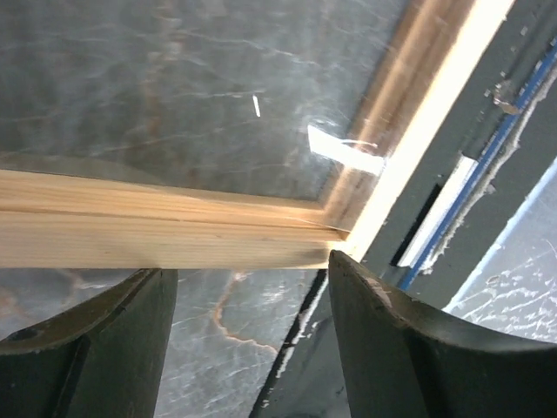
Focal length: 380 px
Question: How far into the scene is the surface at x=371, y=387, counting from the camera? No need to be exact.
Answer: 4in

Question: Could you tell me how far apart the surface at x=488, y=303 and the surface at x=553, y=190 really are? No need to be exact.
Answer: 4in

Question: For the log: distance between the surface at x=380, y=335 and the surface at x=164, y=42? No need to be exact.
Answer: 4in

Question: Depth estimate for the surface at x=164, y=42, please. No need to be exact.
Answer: 4in

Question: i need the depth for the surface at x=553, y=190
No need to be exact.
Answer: 9in

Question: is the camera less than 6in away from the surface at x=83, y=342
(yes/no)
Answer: Yes

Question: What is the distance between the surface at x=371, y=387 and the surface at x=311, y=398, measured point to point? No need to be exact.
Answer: 8in

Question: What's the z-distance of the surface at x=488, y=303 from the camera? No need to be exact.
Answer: 12in

